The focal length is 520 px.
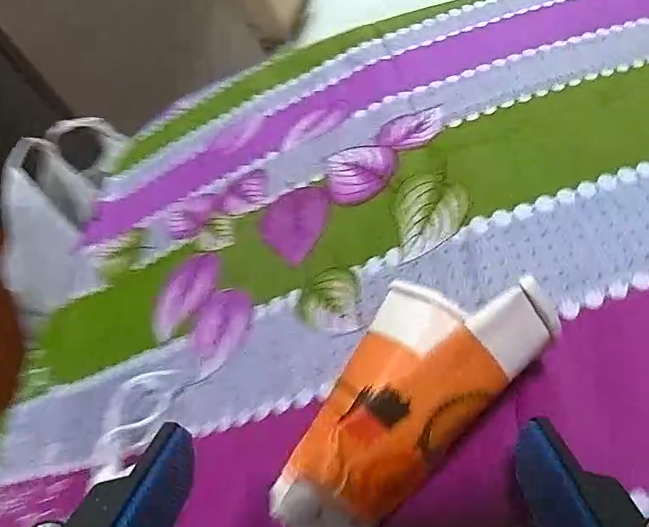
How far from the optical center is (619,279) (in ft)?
0.468

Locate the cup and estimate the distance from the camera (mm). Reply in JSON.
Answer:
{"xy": [404, 410], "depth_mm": 124}

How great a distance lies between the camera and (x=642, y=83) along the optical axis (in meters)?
0.184

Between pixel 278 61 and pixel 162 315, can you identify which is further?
pixel 278 61

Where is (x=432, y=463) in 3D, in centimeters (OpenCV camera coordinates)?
(2.8, 5.3, 12.7)

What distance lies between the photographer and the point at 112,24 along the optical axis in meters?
0.756

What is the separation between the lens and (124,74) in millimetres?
778

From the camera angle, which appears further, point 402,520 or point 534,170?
point 534,170

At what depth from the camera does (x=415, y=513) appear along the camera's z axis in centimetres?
13.1

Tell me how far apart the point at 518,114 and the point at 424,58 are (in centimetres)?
7.9

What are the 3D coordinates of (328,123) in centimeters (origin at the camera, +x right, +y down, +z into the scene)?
(0.2, -7.3, 26.3)

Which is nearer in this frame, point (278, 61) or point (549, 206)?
point (549, 206)

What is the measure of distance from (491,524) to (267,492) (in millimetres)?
72

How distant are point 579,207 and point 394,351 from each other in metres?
0.090

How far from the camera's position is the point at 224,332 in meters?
0.207

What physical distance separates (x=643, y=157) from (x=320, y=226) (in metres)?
0.133

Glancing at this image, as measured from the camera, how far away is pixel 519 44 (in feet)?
0.773

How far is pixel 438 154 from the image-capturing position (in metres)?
0.212
